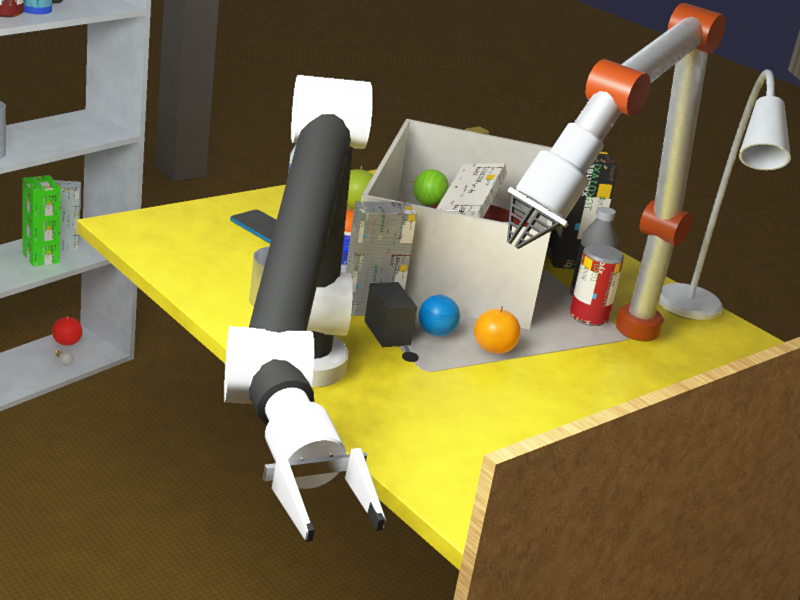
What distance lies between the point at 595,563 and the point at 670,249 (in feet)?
1.832

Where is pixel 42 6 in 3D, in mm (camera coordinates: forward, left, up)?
(2630, 763, 626)

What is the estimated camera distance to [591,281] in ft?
6.518

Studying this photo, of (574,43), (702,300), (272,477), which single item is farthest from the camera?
(574,43)

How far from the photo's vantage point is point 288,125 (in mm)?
4922

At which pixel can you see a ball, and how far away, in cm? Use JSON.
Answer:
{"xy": [439, 315], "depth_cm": 187.9}

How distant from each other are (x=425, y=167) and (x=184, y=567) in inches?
37.82

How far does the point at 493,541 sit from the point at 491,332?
1.582ft

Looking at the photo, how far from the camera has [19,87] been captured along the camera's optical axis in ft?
15.990

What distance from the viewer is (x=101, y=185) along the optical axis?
10.074ft

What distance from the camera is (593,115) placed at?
60.83 inches

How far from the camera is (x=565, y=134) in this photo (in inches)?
61.10

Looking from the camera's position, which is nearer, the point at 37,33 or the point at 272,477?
the point at 272,477

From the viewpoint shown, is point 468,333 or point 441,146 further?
point 441,146

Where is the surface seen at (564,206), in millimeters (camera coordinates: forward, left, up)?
(1540, -205, 117)

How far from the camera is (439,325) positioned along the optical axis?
188.3 centimetres

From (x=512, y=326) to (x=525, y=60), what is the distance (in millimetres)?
4579

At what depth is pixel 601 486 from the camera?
154.3 centimetres
